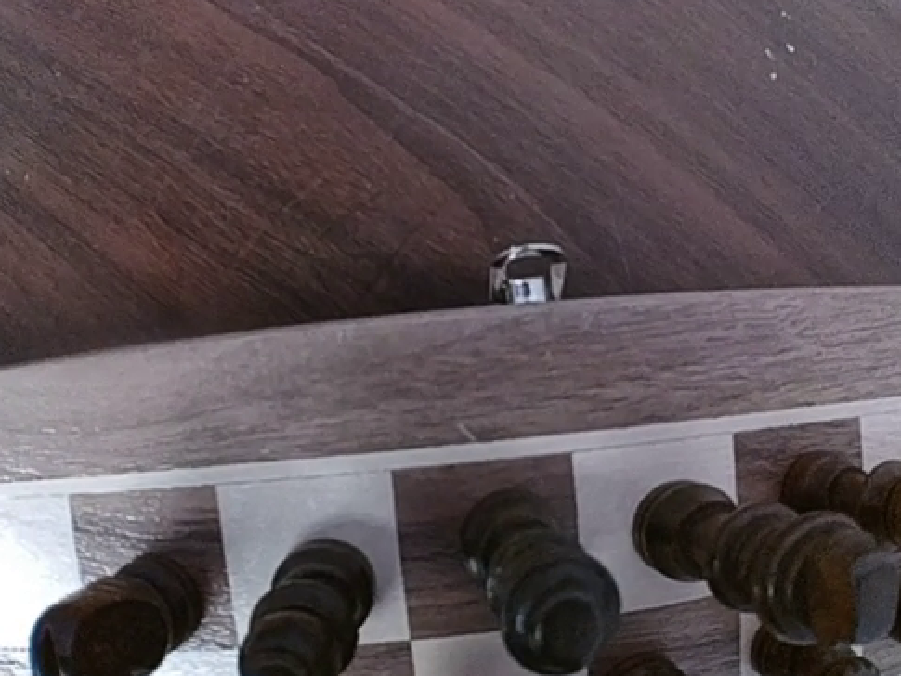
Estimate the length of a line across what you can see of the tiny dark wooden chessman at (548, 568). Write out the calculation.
True size ≈ 1.1 cm
Edge pixels: (498, 616), (577, 542)
Size in the image = √((577 - 498)² + (616 - 542)²) = 108 px
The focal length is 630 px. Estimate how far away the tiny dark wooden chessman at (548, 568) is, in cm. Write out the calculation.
Depth = focal length · true size / size in the image = 630 · 1.1 / 108 = 6.4 cm
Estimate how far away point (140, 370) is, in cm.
10.1
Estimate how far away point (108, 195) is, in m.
0.12
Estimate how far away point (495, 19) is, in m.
0.13
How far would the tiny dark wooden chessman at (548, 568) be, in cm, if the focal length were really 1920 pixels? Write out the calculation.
Depth = focal length · true size / size in the image = 1920 · 1.1 / 108 = 19.6 cm
